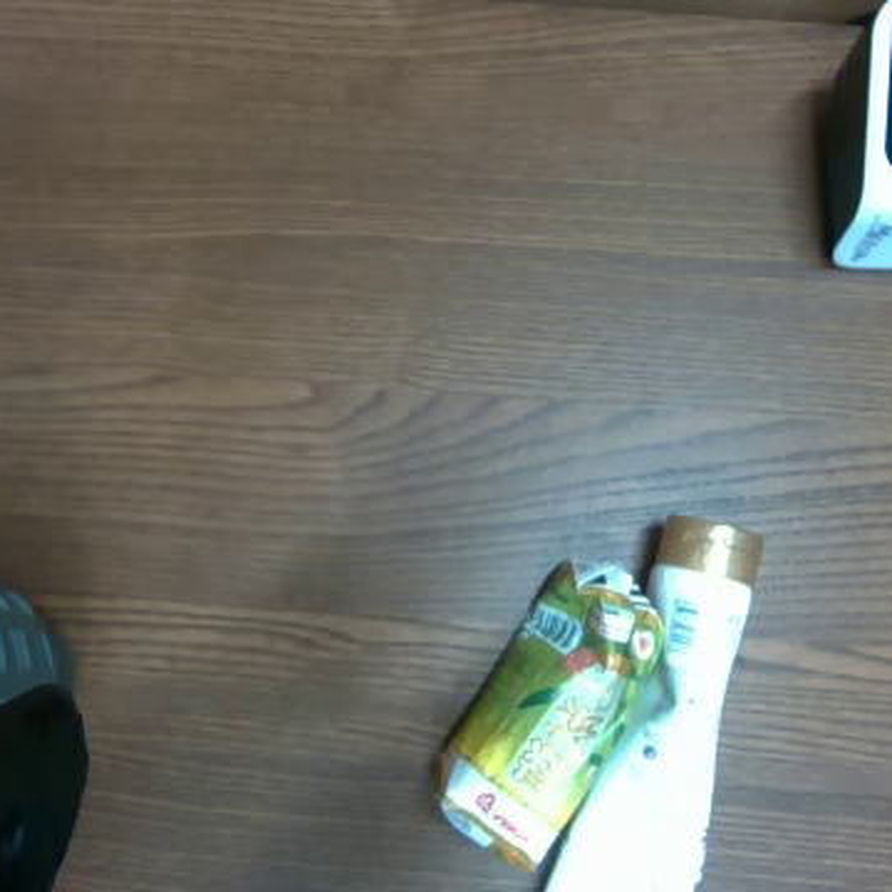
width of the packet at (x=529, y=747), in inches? It measures about 2.5 inches.
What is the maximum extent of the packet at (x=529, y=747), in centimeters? Best guess, 13.7 centimeters.
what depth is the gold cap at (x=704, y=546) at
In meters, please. The gold cap at (x=704, y=546) sits about 0.377 meters away.
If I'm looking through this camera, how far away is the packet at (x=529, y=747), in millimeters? I'd say 360 millimeters.
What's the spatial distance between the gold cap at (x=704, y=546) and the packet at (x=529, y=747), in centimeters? Roughly 12.2 centimeters in a straight line.
